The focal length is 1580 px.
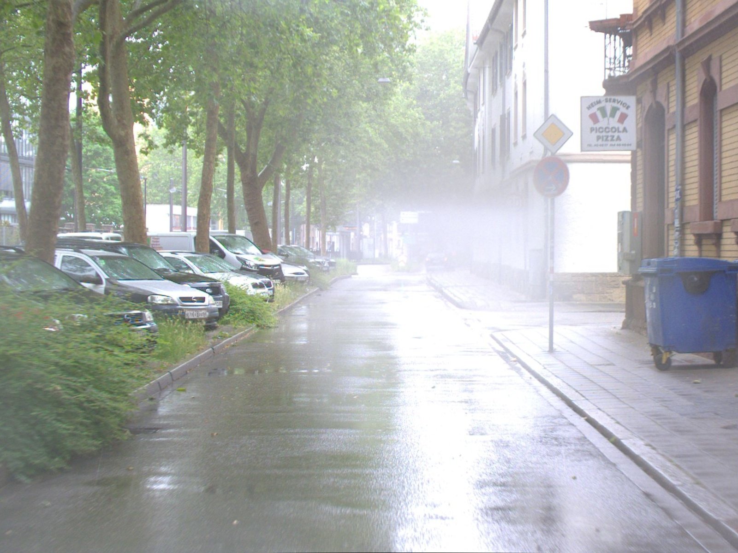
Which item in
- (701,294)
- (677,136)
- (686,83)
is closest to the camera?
(701,294)

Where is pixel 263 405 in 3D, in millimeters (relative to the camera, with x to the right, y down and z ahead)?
(-1032, 1253, 15406)

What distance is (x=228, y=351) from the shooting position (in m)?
23.2

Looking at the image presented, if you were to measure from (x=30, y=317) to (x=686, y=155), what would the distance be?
40.8 feet

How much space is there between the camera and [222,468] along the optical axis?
439 inches

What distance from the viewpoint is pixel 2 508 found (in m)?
9.33

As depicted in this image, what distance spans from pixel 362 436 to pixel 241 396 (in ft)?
12.7

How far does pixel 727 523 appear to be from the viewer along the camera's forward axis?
27.9ft

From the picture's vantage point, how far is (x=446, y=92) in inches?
877

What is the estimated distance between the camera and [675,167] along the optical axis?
2524 cm

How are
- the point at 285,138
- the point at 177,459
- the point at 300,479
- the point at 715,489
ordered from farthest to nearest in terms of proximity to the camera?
the point at 285,138, the point at 177,459, the point at 300,479, the point at 715,489

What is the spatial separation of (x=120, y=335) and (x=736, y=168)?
9280 mm

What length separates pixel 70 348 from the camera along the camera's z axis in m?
11.8

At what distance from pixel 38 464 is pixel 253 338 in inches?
640

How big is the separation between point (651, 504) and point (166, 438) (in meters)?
4.77

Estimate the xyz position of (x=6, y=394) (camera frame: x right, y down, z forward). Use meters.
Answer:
(-2.50, 0.81, 10.96)

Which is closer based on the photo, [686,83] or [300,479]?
[300,479]

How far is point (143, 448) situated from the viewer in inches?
478

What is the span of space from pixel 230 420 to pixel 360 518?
17.5ft

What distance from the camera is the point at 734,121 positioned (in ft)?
65.6

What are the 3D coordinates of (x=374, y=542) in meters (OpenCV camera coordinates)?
(0.03, 1.38, 8.25)

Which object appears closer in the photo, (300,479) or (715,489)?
(715,489)
